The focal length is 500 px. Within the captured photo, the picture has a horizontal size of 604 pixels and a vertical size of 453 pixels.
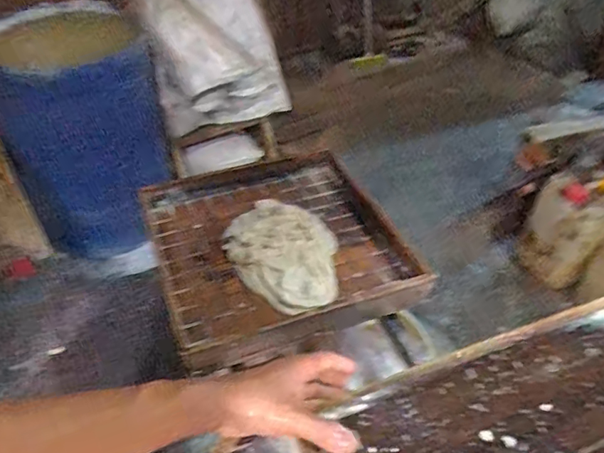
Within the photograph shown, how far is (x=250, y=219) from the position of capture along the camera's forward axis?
127.7 centimetres

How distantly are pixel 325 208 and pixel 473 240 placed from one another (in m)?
1.07

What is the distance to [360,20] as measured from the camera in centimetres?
254.9

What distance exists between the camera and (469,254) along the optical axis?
218.1cm

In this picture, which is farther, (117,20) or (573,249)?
(573,249)

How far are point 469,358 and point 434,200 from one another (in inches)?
71.31

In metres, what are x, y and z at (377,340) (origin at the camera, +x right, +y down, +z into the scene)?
(0.200, 0.302, 1.341)

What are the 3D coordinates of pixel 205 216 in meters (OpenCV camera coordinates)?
(-0.249, -0.026, 1.304)

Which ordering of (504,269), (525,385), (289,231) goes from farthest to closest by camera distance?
(504,269) > (289,231) > (525,385)

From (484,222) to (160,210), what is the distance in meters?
1.49

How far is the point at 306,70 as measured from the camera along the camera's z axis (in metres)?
2.58

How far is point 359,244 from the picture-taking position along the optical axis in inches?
49.14

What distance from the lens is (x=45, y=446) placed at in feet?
1.27

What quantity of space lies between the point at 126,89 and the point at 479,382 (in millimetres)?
1424

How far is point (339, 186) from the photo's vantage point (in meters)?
1.38

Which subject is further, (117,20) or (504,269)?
(504,269)

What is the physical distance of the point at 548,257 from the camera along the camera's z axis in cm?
181.4

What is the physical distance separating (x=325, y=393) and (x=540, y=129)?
190.3cm

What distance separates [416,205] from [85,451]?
6.642 ft

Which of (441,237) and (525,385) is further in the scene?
(441,237)

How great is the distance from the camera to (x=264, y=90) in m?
1.86

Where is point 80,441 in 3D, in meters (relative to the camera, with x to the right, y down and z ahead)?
(-0.174, 0.169, 0.395)

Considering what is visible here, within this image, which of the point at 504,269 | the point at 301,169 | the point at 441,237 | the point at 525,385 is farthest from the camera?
the point at 441,237
